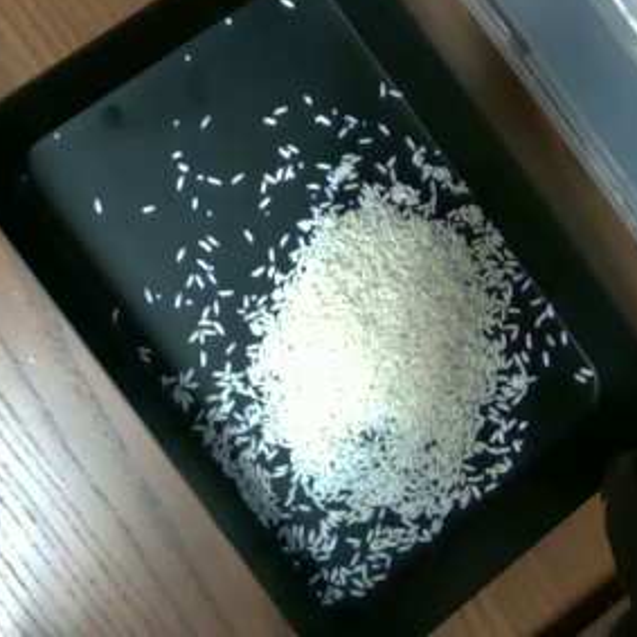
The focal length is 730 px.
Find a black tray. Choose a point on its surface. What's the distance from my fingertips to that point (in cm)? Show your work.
Where the fingertips would meet: at (287, 492), depth ≈ 9.5 cm
Black tray: at (131, 95), depth ≈ 32.7 cm
Ahead = object depth − fingertip depth = 32.7 − 9.5 = 23.2 cm
Right of the fingertips ≈ -7.2 cm
Down from the fingertips ≈ -9.5 cm
Total distance = √(ahead² + right² + down²) = √(23.2² + (-7.2)² + (-9.5)²) = 26.1 cm
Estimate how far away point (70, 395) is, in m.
0.319
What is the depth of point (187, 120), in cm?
32.9
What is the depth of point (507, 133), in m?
0.347
